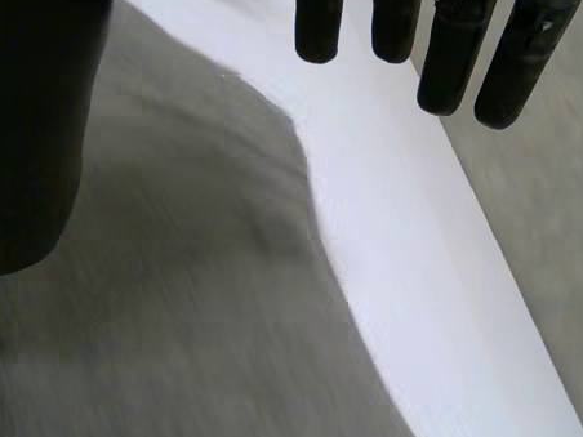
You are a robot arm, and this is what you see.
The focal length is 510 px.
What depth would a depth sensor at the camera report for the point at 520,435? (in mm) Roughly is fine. 445
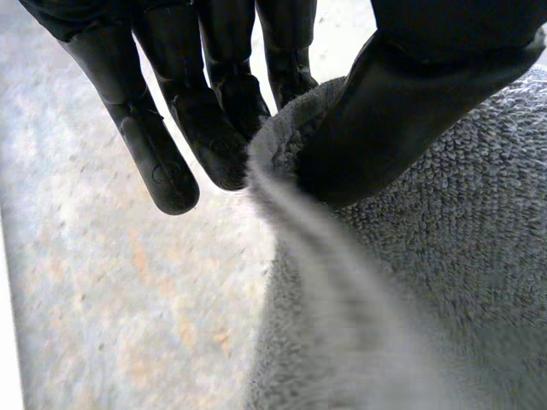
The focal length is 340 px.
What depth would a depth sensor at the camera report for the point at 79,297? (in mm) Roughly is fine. 591
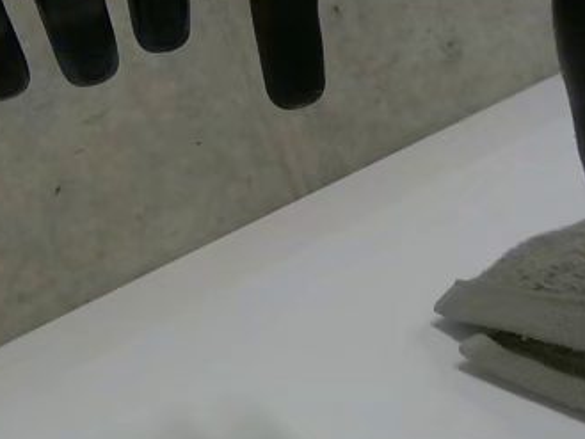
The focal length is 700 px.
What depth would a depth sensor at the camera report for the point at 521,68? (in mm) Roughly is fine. 771
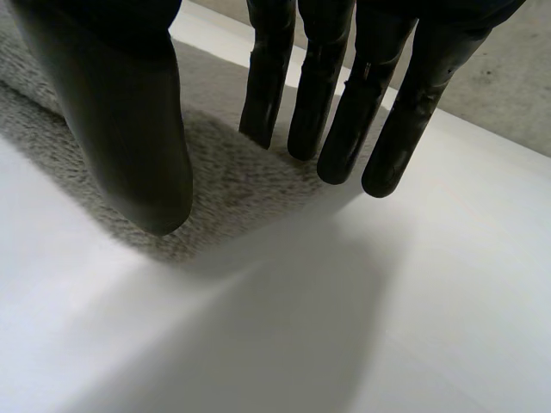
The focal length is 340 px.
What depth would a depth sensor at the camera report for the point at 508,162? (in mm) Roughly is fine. 456
